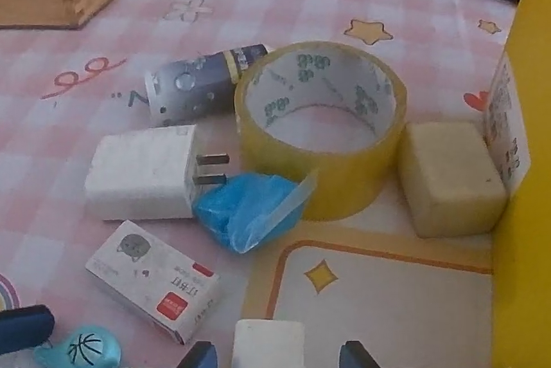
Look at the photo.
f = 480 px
Which direction, left or right as seen in the image, should the cream sponge block at <450, 180> be nudged to get it farther from the yellow tape roll?
right

If I push the cream sponge block at <450, 180> from its right side, will it move toward the centre or away from the centre of the photo?
toward the centre

If the photo were flipped upside down, which of the yellow tape roll or the cream sponge block at <450, 180> would end up nearer the bottom edge?
the yellow tape roll

Sweeping a ruler's edge bottom-to-top across the picture, which object does it meet first, the cream sponge block at <450, 180> or the yellow tape roll?
the cream sponge block

If a camera's view just spans the small white-and-red box at <147, 273>, would the yellow tape roll at that same distance fit inside it too?
no

If you moved each item into the custom-cut foam slot meant for the other, which would refuse to go in, the yellow tape roll or the small white-and-red box at <147, 273>?
the yellow tape roll

